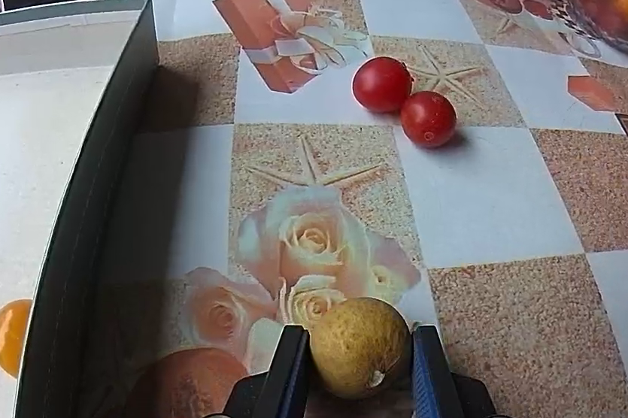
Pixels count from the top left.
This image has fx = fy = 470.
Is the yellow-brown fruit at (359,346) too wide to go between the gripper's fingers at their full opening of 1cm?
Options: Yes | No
Yes
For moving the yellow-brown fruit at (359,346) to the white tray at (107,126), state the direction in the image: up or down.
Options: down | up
up
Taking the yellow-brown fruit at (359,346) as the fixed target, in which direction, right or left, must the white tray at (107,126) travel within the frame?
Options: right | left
right
